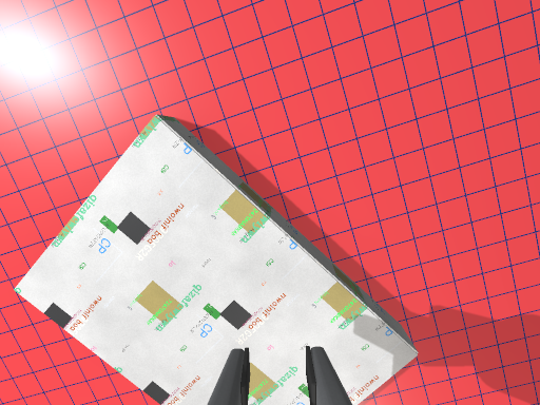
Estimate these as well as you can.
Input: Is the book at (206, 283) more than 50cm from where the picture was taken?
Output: no
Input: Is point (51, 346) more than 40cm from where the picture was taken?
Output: no
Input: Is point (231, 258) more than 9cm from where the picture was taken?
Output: yes
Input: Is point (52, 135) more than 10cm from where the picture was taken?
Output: yes
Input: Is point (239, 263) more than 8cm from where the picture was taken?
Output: yes
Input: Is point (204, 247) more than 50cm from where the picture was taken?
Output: no
